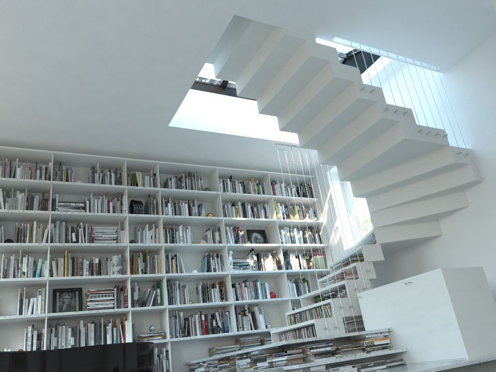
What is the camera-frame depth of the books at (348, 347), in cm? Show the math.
Opposite edges: (335, 349), (363, 346)
Physical size across the view ≈ 23.6 cm
Size in pixels = √((363 - 335)² + (349 - 346)²) = 28 px
Focal length ≈ 430 px
Distance = focal length × physical size / size in pixels = 430 × 23.6 / 28 = 362.4 cm
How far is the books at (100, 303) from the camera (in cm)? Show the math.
Opposite edges: (86, 303), (114, 303)
Physical size across the view ≈ 31.0 cm
Size in pixels = 114 - 86 = 28 px
Distance = focal length × physical size / size in pixels = 430 × 31.0 / 28 = 476.1 cm
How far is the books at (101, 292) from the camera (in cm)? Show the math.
Opposite edges: (86, 292), (113, 291)
Physical size across the view ≈ 31.0 cm
Size in pixels = √((113 - 86)² + (292 - 291)²) = 27 px
Distance = focal length × physical size / size in pixels = 430 × 31.0 / 27 = 493.7 cm
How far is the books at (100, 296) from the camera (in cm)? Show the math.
Opposite edges: (86, 297), (113, 296)
Physical size across the view ≈ 30.1 cm
Size in pixels = √((113 - 86)² + (297 - 296)²) = 27 px
Distance = focal length × physical size / size in pixels = 430 × 30.1 / 27 = 479.4 cm
